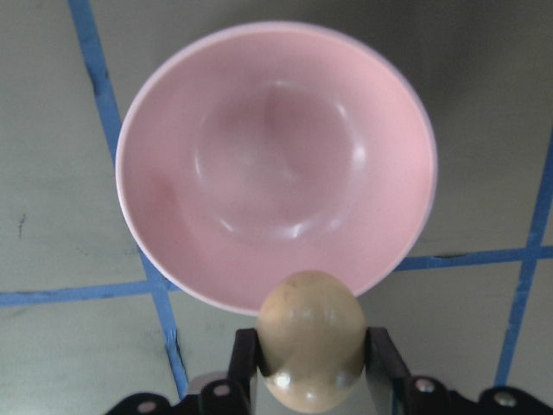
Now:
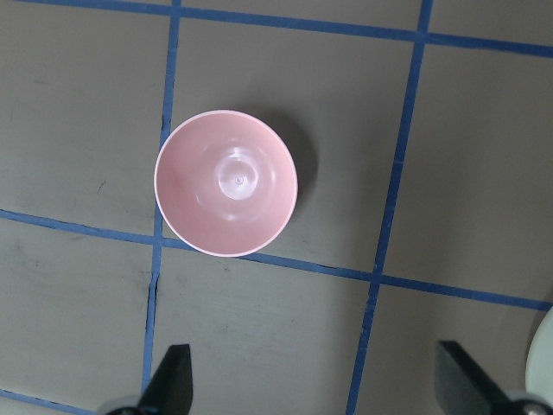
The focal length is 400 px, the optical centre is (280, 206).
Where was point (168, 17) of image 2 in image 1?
out of view
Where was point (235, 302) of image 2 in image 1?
hidden
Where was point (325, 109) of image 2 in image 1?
out of view
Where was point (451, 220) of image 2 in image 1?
out of view
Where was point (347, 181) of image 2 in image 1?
[482, 109]
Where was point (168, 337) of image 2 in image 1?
hidden
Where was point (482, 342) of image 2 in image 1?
out of view
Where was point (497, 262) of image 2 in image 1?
out of view
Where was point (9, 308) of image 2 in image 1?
out of view
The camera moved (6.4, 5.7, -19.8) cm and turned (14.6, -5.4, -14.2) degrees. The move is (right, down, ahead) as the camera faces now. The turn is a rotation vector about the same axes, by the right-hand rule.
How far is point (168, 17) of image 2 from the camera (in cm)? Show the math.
In image 1: out of view, so can't triangulate
Depth ≈ 40.2 cm
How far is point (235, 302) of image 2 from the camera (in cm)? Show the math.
In image 1: hidden, so can't triangulate
Depth ≈ 44.5 cm
